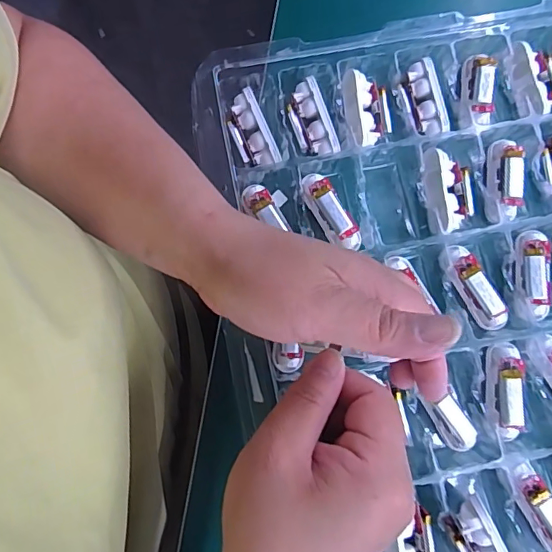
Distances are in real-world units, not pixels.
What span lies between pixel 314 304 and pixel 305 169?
0.171 meters

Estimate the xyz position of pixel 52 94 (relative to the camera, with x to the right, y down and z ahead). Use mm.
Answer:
(-124, -100, 256)

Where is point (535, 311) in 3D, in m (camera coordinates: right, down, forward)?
(0.177, 0.023, 0.348)

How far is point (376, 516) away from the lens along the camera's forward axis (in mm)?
212

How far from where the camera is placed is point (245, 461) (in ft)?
0.742

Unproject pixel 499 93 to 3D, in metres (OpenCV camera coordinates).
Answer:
(0.172, -0.141, 0.372)

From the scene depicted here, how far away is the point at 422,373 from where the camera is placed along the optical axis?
10.19 inches

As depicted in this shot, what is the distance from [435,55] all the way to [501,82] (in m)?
0.055

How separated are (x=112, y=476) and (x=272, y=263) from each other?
0.143 meters

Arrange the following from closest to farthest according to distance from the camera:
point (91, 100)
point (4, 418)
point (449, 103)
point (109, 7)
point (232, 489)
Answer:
point (4, 418), point (232, 489), point (91, 100), point (449, 103), point (109, 7)

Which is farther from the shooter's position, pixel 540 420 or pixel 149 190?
pixel 540 420

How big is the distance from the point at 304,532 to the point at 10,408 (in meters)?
0.128

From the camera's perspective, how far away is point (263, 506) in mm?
216

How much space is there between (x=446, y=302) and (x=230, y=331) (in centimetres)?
15.0

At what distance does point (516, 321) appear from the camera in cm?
34.8

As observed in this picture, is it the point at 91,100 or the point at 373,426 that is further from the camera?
the point at 91,100

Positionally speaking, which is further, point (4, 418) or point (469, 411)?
point (469, 411)

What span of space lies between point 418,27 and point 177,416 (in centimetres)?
34.3

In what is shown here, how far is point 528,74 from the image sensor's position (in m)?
0.364

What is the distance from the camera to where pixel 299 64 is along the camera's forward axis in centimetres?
34.0

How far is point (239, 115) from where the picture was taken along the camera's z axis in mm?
348

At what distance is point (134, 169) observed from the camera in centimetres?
24.3

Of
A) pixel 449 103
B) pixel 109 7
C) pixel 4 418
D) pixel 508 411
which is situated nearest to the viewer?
pixel 4 418
